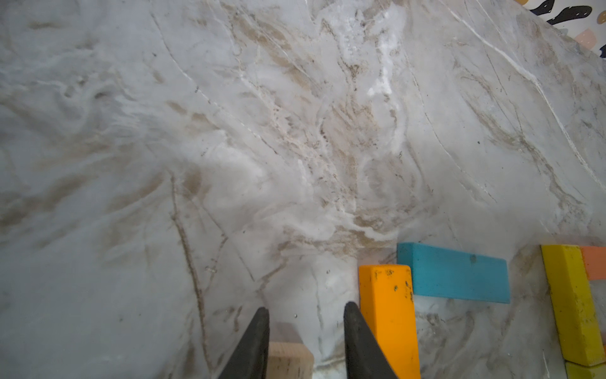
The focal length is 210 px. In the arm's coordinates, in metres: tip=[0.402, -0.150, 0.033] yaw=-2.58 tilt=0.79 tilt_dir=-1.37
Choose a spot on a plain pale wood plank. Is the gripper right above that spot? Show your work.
Plain pale wood plank: at (288, 361)
Where the gripper would land: (285, 306)
Offset right in the image: about 0.000 m
Offset up in the image: about -0.021 m
Image right, in the arm's axes = (cos(yaw), sin(yaw)) = (cos(-2.58), sin(-2.58)) = (-0.846, -0.533)
Image up, in the arm's axes = (-sin(yaw), cos(yaw)) = (0.533, -0.846)
Move = offset right * image right + offset up * image up = 0.000 * (-0.846, -0.533) + (-0.021) * (0.533, -0.846) = (-0.011, 0.018) m
Target = tip + move = (0.402, -0.150) + (-0.011, 0.018) = (0.391, -0.132) m
Length of the move = sqrt((-0.011)^2 + 0.018^2) = 0.021 m
Lined up (within 0.02 m)? 0.021 >= 0.02, so no
